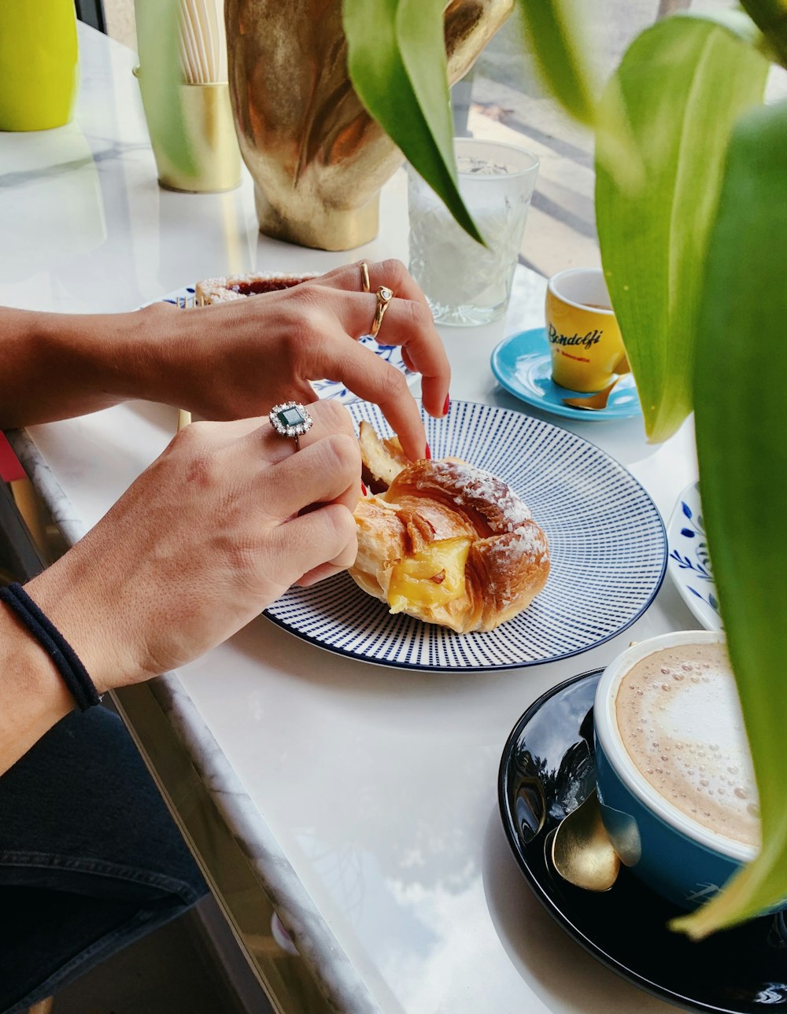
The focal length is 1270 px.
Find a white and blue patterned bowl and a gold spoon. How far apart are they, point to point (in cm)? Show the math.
White and blue patterned bowl: pixel (573, 526), depth ≈ 66.4 cm
Gold spoon: pixel (584, 848), depth ≈ 49.9 cm
Offset in the image plane ≈ 12.5 cm
Depth offset = 66.4 − 49.9 = 16.5 cm
Total distance = √(offset in the image plane² + depth offset²) = √(12.5² + 16.5²) = 20.7 cm
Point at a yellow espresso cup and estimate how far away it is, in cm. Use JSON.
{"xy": [582, 330], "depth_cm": 73.5}
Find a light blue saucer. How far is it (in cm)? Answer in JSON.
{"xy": [540, 385], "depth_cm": 77.2}
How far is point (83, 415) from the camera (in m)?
0.717
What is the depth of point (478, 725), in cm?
56.0
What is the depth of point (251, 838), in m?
0.512
